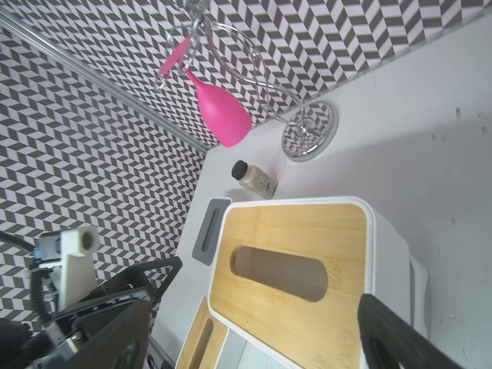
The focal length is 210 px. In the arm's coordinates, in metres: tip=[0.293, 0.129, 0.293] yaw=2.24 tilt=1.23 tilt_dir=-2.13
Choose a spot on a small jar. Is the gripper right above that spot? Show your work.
Small jar: at (253, 178)
Going straight down, the gripper lands at: (327, 325)
Offset right in the picture ≈ -0.157 m
Offset up in the picture ≈ 0.288 m
Picture right, in the arm's axes = (cos(yaw), sin(yaw)) = (cos(2.24), sin(2.24)) = (-0.620, 0.784)
Picture up, in the arm's axes = (-sin(yaw), cos(yaw)) = (-0.784, -0.620)
Move = offset right * picture right + offset up * picture up = -0.157 * (-0.620, 0.784) + 0.288 * (-0.784, -0.620) = (-0.128, -0.302) m
New position = tip + move = (0.293, 0.129) + (-0.128, -0.302) = (0.165, -0.173) m
Distance to move = sqrt((-0.128)^2 + (-0.302)^2) = 0.328 m
Lined up (within 0.02 m)? 0.328 >= 0.02, so no
